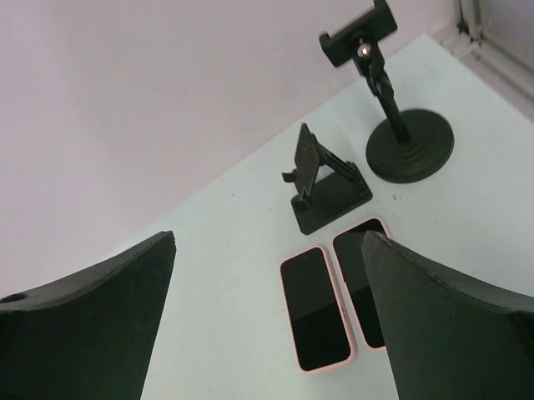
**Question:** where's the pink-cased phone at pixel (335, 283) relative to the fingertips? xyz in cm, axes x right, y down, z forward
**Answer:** (8.2, 8.5, 26.1)

